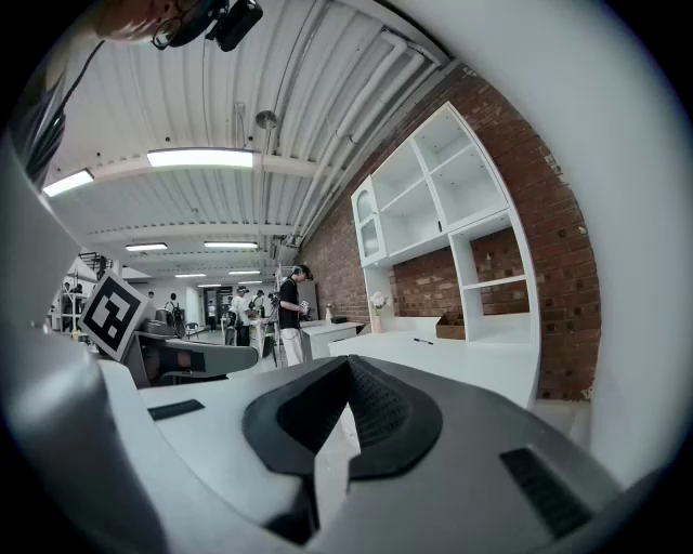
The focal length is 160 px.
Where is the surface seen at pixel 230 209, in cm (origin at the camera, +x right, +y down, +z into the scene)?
(-231.2, -130.7, 268.4)

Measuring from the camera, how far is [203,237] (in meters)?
3.141

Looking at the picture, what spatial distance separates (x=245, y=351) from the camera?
157 mm

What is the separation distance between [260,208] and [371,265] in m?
2.658

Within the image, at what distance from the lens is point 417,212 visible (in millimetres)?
1073

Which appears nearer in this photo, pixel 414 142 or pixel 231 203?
pixel 414 142

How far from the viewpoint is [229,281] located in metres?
4.001

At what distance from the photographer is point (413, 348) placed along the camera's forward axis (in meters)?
0.712

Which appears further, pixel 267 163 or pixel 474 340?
pixel 267 163

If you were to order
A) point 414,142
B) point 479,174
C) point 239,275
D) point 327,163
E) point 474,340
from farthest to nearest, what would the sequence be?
point 239,275
point 327,163
point 414,142
point 479,174
point 474,340

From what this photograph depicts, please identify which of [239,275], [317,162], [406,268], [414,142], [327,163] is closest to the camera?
[414,142]

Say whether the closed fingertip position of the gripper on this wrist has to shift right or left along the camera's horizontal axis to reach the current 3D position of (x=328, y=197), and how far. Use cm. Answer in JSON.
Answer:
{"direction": "left", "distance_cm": 27.5}

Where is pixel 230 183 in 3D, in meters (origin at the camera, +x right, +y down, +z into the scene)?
(-1.864, -1.464, 2.061)

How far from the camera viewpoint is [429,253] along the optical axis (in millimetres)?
1085

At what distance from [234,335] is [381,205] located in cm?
337.5

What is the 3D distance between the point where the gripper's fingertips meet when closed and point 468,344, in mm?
752

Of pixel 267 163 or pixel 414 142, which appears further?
pixel 267 163

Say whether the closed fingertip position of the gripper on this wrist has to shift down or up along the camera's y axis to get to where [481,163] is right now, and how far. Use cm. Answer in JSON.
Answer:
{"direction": "up", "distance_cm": 61.7}

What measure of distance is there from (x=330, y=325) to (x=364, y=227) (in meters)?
1.316

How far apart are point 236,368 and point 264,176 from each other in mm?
2794

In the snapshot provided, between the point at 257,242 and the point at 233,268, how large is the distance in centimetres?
136.6

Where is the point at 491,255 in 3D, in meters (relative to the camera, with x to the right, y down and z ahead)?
(0.779, -0.109, 0.726)

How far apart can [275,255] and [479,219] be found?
4.580 metres

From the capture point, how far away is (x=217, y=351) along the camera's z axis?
0.134 meters

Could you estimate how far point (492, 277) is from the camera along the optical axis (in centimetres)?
72.8

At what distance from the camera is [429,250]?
38.01 inches

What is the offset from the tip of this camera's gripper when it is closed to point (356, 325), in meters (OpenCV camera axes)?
(0.106, 0.513, 1.728)
